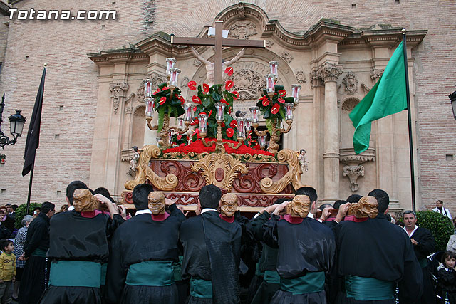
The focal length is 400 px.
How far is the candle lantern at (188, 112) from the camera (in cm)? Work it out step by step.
Edge pixels: (188, 102), (188, 123)
Real size ≈ 35.3 cm
Size in the image = 123 − 102 = 21 px
Depth = focal length × real size ÷ size in the image = 400 × 35.3 ÷ 21 = 672.4 cm
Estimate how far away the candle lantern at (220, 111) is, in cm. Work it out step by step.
Edge pixels: (220, 102), (219, 121)
Real size ≈ 30.0 cm
Size in the image = √((220 − 219)² + (121 − 102)²) = 19 px
Depth = focal length × real size ÷ size in the image = 400 × 30.0 ÷ 19 = 631.6 cm
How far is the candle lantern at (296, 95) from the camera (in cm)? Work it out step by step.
Edge pixels: (298, 84), (294, 103)
Real size ≈ 35.1 cm
Size in the image = √((298 − 294)² + (103 − 84)²) = 19 px
Depth = focal length × real size ÷ size in the image = 400 × 35.1 ÷ 19 = 738.9 cm
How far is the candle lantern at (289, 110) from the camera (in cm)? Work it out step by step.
Edge pixels: (289, 102), (289, 119)
Real size ≈ 30.6 cm
Size in the image = 119 − 102 = 17 px
Depth = focal length × real size ÷ size in the image = 400 × 30.6 ÷ 17 = 720.0 cm
